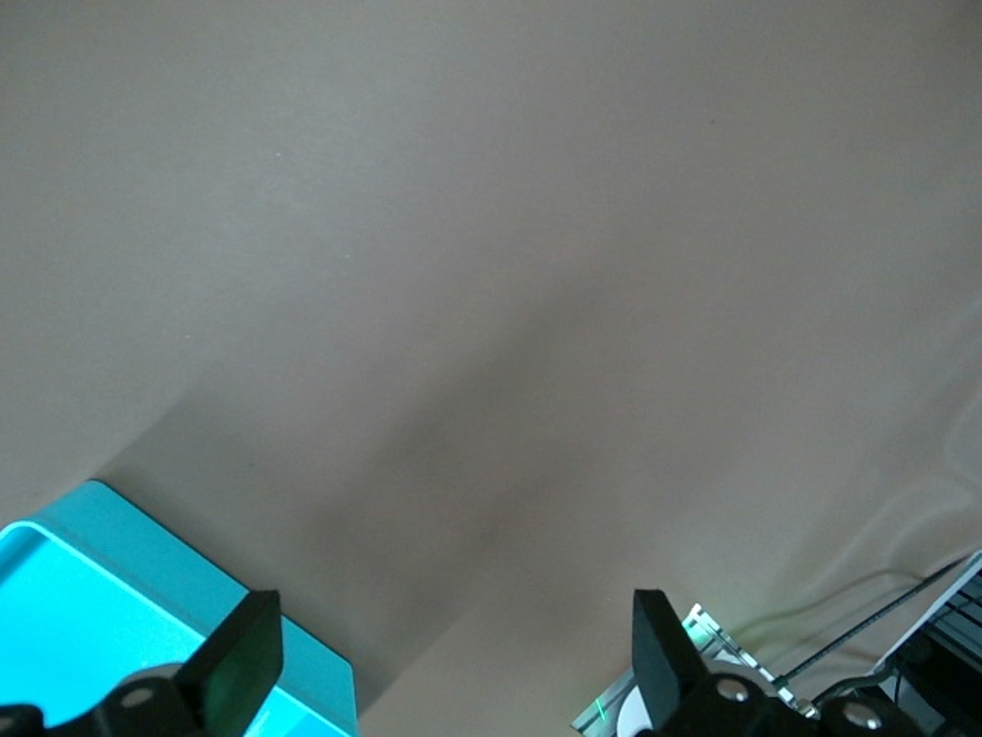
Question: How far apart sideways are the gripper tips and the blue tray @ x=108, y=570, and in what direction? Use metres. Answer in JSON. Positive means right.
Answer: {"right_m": -0.267}

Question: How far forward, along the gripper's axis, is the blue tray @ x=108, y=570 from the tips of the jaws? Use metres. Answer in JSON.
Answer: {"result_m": 0.248}

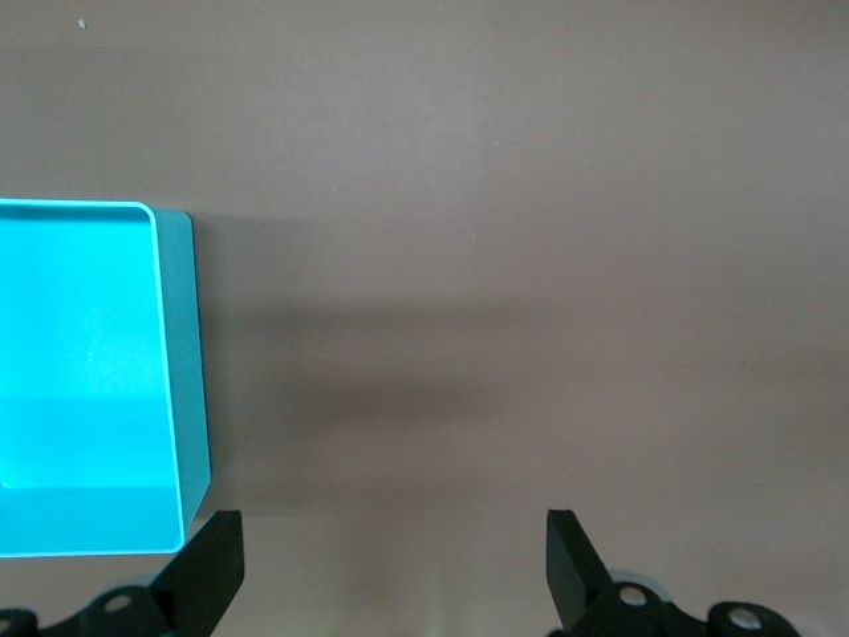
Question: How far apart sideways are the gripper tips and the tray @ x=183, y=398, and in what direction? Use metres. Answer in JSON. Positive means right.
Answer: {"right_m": -0.220}

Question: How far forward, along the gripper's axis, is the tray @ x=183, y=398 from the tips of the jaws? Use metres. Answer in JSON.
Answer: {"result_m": 0.313}

